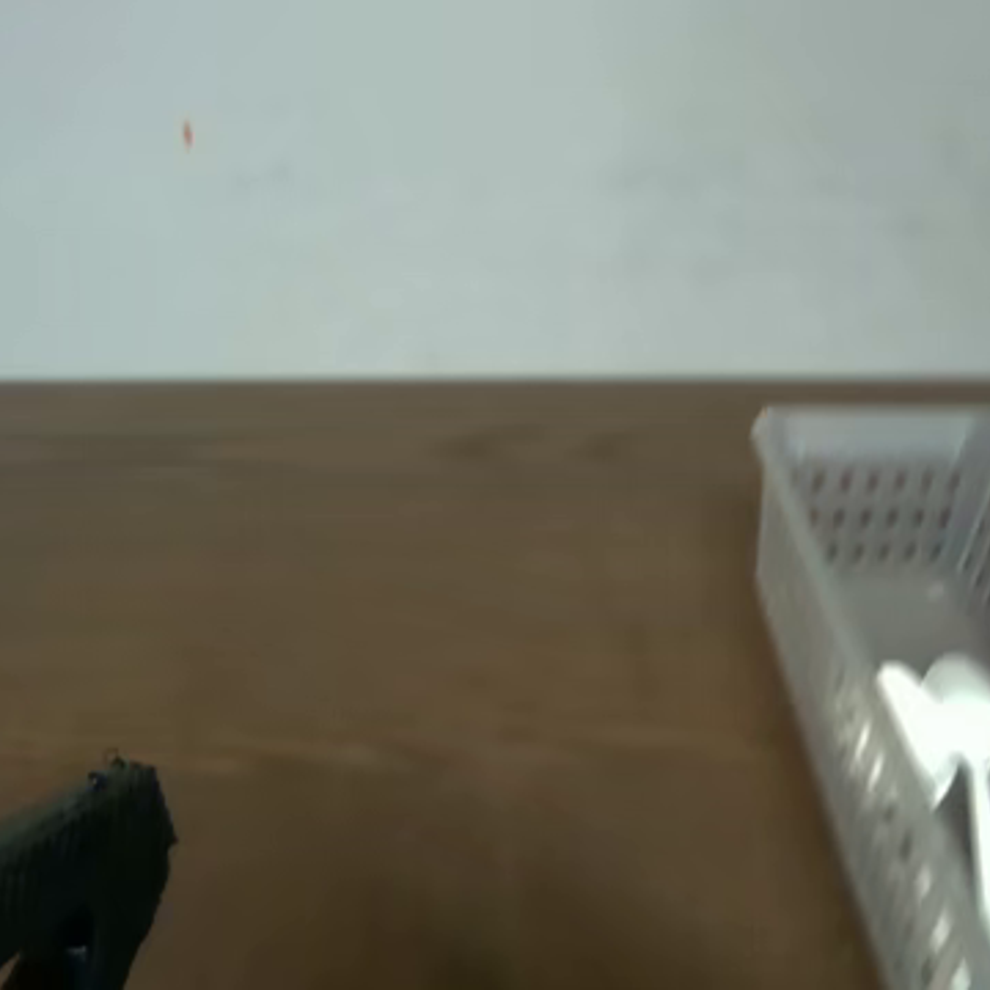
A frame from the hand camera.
How much more must the gripper move forward for its fingers to be level with the white basket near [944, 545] (centimeters)?
Answer:
31.6 cm
How far does the white basket sit to either side of the jaws (centimeters)?
Answer:
right 18.3 cm
